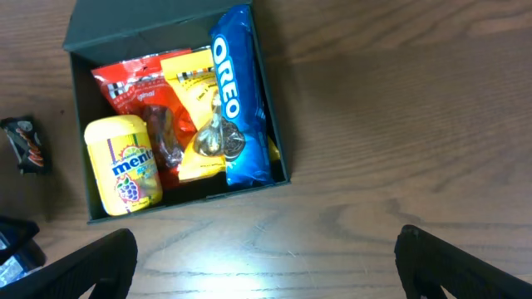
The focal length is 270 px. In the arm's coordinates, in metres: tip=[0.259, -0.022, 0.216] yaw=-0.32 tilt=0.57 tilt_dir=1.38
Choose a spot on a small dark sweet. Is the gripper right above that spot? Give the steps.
Small dark sweet: at (17, 125)
Where the gripper would land: (279, 204)
Offset right in the image: about -0.326 m
Offset up in the image: about 0.092 m
Image right, in the arm's axes = (cos(yaw), sin(yaw)) = (cos(-0.32), sin(-0.32)) = (0.949, -0.315)
Image up, in the arm's axes = (-sin(yaw), cos(yaw)) = (0.315, 0.949)
Move = offset right * image right + offset up * image up = -0.326 * (0.949, -0.315) + 0.092 * (0.315, 0.949) = (-0.280, 0.190) m
New position = tip + move = (0.259, -0.022) + (-0.280, 0.190) = (-0.021, 0.168) m
Distance to move = sqrt((-0.280)^2 + 0.190^2) = 0.338 m
Lined up (within 0.02 m)? 0.338 >= 0.02, so no
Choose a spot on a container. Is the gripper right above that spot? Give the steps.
Container: at (117, 139)
Where the gripper would land: (279, 204)
Offset right in the image: about -0.146 m
Offset up in the image: about 0.061 m
Image right, in the arm's axes = (cos(yaw), sin(yaw)) = (cos(-0.32), sin(-0.32)) = (0.949, -0.315)
Image up, in the arm's axes = (-sin(yaw), cos(yaw)) = (0.315, 0.949)
Move = offset right * image right + offset up * image up = -0.146 * (0.949, -0.315) + 0.061 * (0.315, 0.949) = (-0.119, 0.104) m
New position = tip + move = (0.259, -0.022) + (-0.119, 0.104) = (0.140, 0.082) m
Distance to move = sqrt((-0.119)^2 + 0.104^2) = 0.158 m
Lined up (within 0.02 m)? 0.158 >= 0.02, so no
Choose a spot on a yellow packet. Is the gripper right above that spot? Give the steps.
Yellow packet: at (187, 71)
Where the gripper would land: (279, 204)
Offset right in the image: about -0.103 m
Offset up in the image: about 0.150 m
Image right, in the arm's axes = (cos(yaw), sin(yaw)) = (cos(-0.32), sin(-0.32)) = (0.949, -0.315)
Image up, in the arm's axes = (-sin(yaw), cos(yaw)) = (0.315, 0.949)
Move = offset right * image right + offset up * image up = -0.103 * (0.949, -0.315) + 0.150 * (0.315, 0.949) = (-0.050, 0.175) m
New position = tip + move = (0.259, -0.022) + (-0.050, 0.175) = (0.209, 0.153) m
Distance to move = sqrt((-0.050)^2 + 0.175^2) = 0.182 m
Lined up (within 0.02 m)? 0.182 >= 0.02, so no
